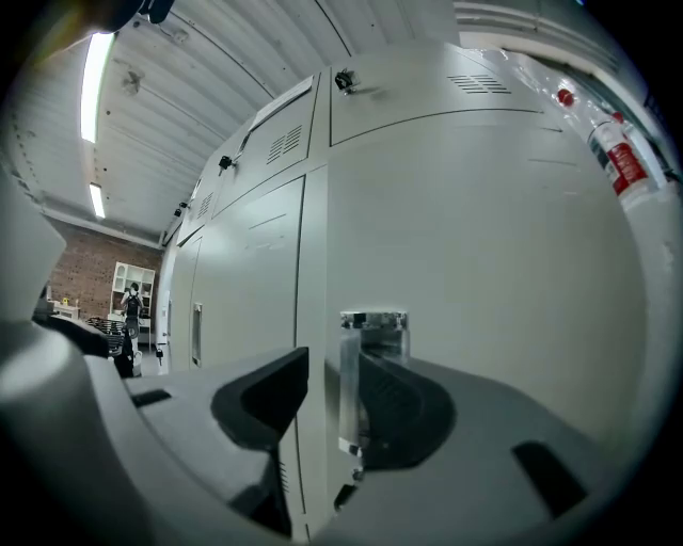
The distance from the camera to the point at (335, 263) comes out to twelve centimetres.
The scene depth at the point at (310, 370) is twelve centimetres.
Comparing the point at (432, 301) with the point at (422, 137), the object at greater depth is the point at (422, 137).
